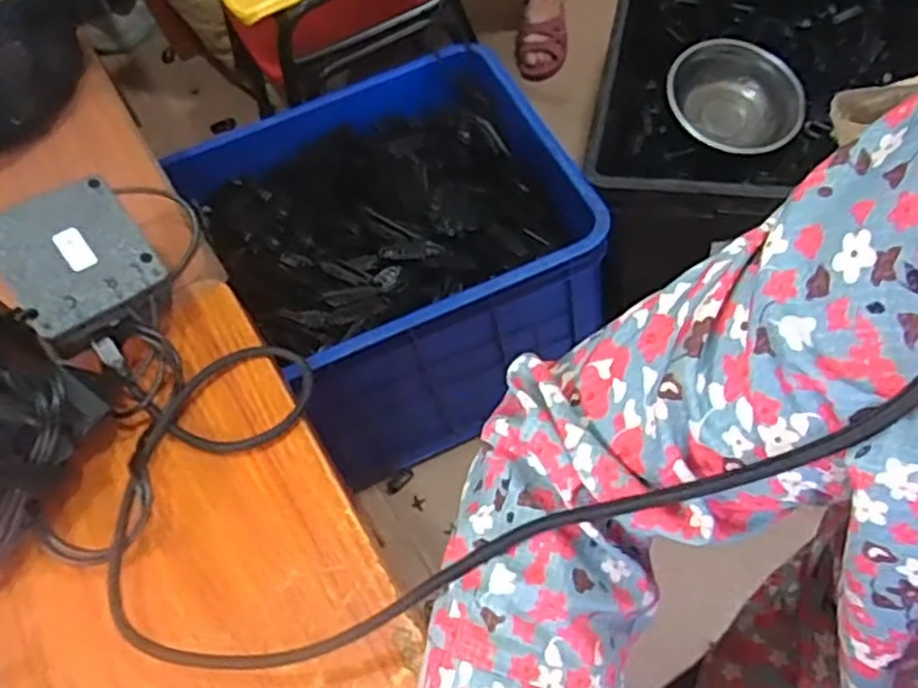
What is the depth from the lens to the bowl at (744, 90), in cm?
115.7
